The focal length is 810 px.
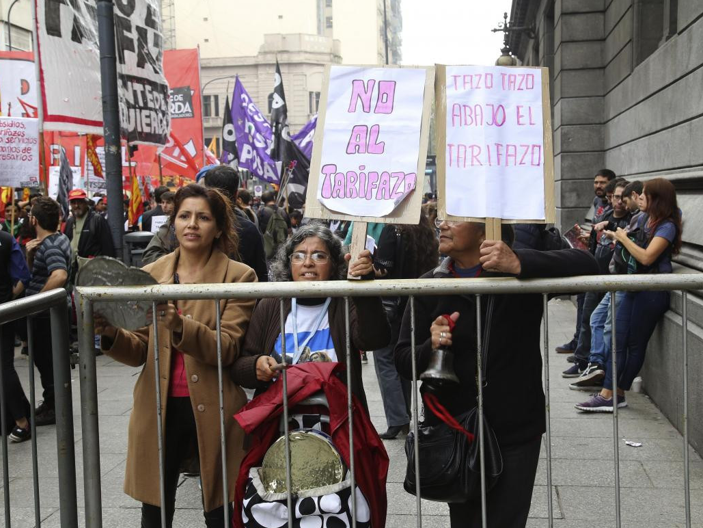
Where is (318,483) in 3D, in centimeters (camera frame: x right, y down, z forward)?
(-12, 79, 290)

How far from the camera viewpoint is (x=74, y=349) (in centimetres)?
1007

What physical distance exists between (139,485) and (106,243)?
265 inches

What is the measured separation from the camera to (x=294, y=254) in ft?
11.9

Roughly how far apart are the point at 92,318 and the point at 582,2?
1392 cm

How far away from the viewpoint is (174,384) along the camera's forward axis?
135 inches

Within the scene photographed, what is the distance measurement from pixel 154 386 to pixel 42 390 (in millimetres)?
5375

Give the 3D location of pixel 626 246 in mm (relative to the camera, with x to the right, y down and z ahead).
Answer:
(2236, -142, 6565)

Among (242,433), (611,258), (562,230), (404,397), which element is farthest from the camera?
(562,230)

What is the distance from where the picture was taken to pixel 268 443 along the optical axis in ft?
9.96

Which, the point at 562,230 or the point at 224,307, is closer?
the point at 224,307

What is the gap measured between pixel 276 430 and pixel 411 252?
3.71m

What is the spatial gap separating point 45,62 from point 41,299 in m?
6.40

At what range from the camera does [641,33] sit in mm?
11085

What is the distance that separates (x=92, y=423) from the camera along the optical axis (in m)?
2.98

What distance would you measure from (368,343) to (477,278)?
1.77 ft

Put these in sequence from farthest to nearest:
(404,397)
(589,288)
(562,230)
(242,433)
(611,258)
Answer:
(562,230) → (611,258) → (404,397) → (242,433) → (589,288)

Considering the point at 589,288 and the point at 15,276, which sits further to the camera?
the point at 15,276

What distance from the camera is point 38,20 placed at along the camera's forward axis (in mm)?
8539

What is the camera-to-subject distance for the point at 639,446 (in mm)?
5743

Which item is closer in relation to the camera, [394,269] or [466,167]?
[466,167]

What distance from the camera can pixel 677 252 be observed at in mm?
6477

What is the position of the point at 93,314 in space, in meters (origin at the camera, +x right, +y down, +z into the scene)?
(-0.96, 0.19, 2.98)
